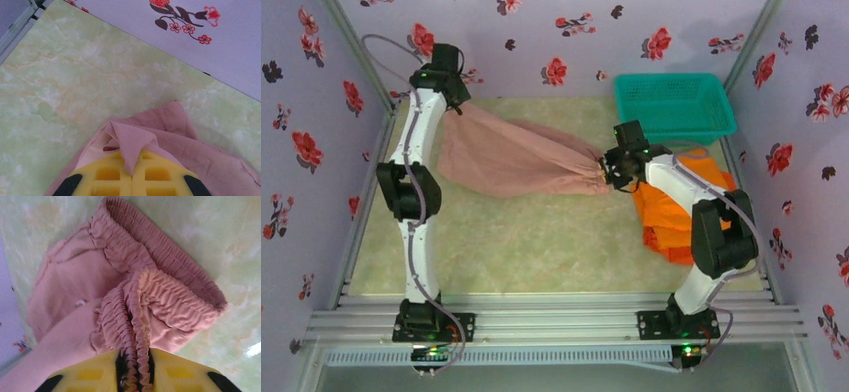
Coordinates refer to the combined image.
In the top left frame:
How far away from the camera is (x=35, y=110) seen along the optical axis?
27.8cm

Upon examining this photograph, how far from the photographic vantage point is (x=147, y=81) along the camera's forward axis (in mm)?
312

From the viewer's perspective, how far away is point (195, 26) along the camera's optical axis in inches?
9.48

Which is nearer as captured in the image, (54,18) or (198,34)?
(198,34)

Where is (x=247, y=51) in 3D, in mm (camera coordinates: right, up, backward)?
(175, 70, -237)

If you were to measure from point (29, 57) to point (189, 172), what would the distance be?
33.4 cm

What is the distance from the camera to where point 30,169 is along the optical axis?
10.09 inches

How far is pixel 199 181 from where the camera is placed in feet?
0.190

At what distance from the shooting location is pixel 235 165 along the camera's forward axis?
0.876ft

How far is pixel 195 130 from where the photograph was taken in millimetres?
299

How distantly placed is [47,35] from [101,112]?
0.186 metres

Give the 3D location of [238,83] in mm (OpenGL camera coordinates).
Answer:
(211, 28, -309)

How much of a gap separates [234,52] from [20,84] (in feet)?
1.204

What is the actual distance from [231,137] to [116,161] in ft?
1.009

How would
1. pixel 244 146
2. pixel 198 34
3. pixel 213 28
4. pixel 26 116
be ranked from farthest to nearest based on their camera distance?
pixel 244 146 → pixel 26 116 → pixel 198 34 → pixel 213 28

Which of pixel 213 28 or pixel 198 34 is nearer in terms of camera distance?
pixel 213 28

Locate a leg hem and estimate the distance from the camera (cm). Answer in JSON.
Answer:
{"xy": [131, 157], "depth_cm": 7.2}

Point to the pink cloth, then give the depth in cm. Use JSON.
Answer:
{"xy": [195, 143], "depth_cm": 26.6}

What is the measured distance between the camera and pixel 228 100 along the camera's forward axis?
32.1 cm
